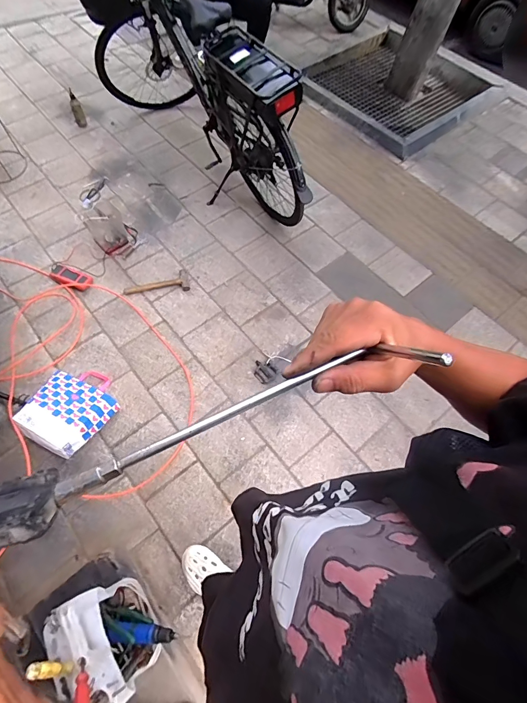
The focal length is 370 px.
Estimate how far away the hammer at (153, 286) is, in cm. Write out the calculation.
Edge pixels: (125, 295), (187, 273)
Physical size across the view ≈ 32.4 cm
Apparent size = √((187 − 125)² + (295 − 273)²) = 66 px
Distance from the camera = focal length × physical size ÷ apparent size = 370 × 32.4 ÷ 66 = 181.6 cm
